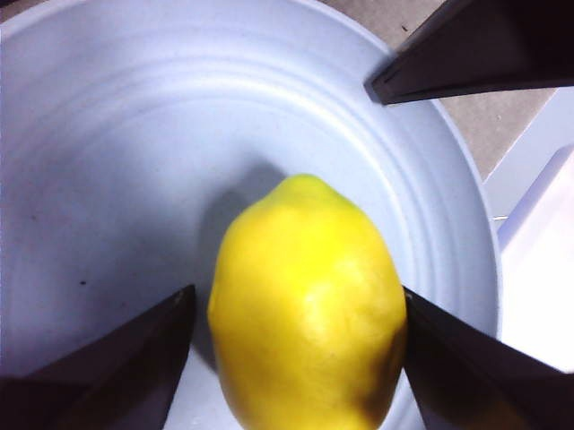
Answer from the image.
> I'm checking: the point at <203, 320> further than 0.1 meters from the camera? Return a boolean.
true
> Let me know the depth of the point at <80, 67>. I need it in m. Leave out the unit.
0.130
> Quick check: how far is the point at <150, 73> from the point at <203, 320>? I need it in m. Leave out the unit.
0.091
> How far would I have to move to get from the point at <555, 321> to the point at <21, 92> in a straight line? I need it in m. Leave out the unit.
0.368
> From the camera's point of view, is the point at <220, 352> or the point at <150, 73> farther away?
point at <150, 73>
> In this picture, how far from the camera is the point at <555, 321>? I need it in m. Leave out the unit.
0.320
